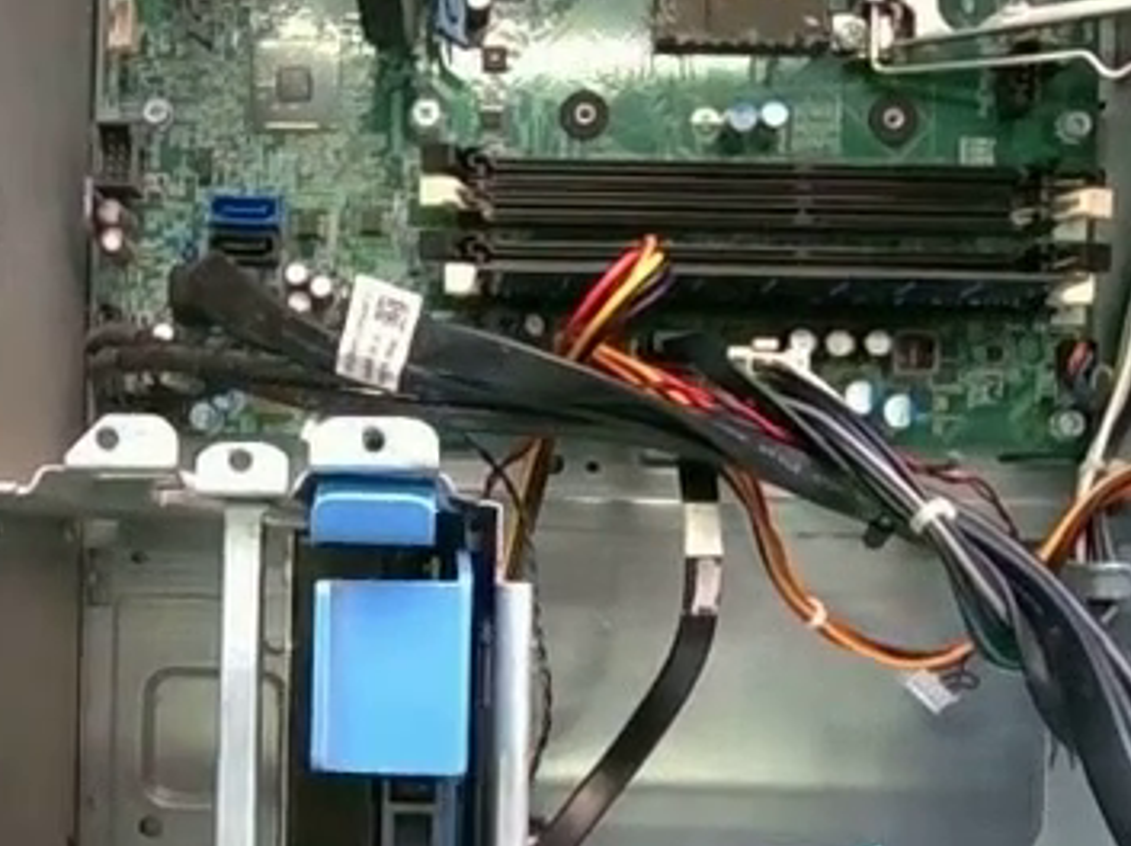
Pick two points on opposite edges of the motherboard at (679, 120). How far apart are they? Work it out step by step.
Actual span ≈ 24.2 cm
Edges: (97, 120), (1100, 120)
Apparent span = 1100 − 97 = 1003 px
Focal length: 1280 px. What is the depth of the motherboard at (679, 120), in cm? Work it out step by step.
Depth = focal length × actual span ÷ apparent span = 1280 × 24.2 ÷ 1003 = 30.9 cm
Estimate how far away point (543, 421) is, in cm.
24.7
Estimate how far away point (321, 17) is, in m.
0.31
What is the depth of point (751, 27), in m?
0.31
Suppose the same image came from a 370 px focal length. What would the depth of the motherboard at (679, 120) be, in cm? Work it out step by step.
Depth = focal length × actual span ÷ apparent span = 370 × 24.2 ÷ 1003 = 8.9 cm
